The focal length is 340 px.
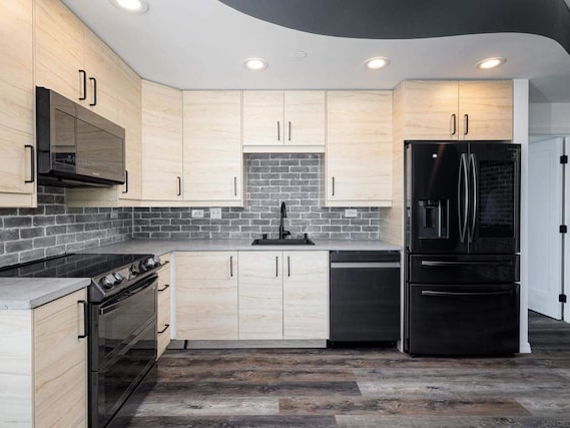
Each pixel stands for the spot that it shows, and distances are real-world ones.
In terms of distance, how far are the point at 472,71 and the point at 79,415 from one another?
339 centimetres

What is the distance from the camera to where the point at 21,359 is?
117 cm

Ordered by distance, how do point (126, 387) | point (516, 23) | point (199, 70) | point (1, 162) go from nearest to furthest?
point (1, 162) < point (126, 387) < point (516, 23) < point (199, 70)

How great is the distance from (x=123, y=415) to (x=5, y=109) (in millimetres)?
1582

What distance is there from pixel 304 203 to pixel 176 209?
50.8 inches

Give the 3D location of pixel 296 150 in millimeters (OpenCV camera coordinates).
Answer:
(98, -577, 3136)

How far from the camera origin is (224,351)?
2919mm

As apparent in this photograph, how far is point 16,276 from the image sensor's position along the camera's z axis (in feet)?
5.14

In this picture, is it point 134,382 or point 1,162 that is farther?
point 134,382

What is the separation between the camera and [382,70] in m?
2.72

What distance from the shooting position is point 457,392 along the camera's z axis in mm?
2318

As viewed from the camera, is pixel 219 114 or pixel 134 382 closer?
pixel 134 382

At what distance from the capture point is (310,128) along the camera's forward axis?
3118mm

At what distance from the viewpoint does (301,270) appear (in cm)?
290

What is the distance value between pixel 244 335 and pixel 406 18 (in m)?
2.61

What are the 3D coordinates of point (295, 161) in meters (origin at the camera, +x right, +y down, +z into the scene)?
(0.10, -0.53, 3.47)

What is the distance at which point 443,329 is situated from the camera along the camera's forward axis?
9.20ft

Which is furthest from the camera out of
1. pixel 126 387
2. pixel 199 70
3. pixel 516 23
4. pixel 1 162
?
pixel 199 70

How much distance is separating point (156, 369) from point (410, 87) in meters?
2.93

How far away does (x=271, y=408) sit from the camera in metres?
2.10

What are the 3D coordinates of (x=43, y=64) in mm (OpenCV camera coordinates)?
(-1176, -727, 1631)

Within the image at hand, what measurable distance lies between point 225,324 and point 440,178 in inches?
83.7

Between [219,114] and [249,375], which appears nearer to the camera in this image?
[249,375]
